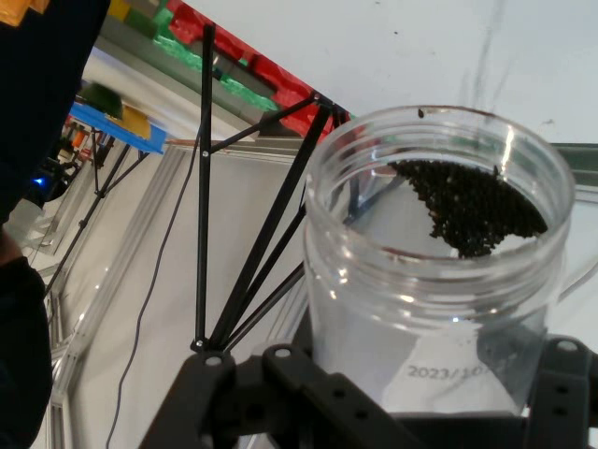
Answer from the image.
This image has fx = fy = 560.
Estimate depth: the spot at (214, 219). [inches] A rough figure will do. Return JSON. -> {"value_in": 72}
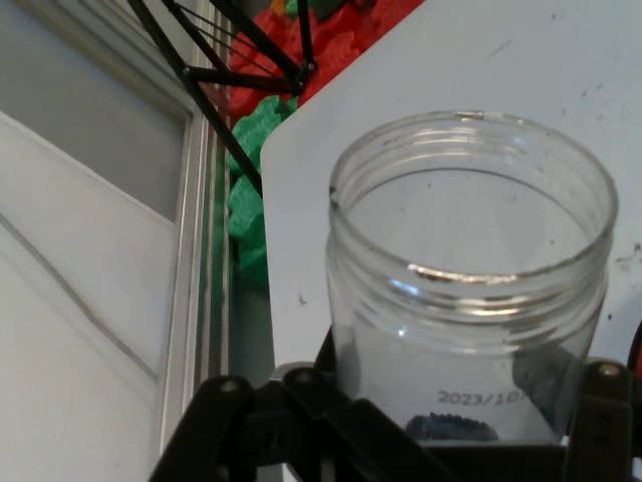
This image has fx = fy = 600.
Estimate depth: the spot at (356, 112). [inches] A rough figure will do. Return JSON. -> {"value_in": 25}
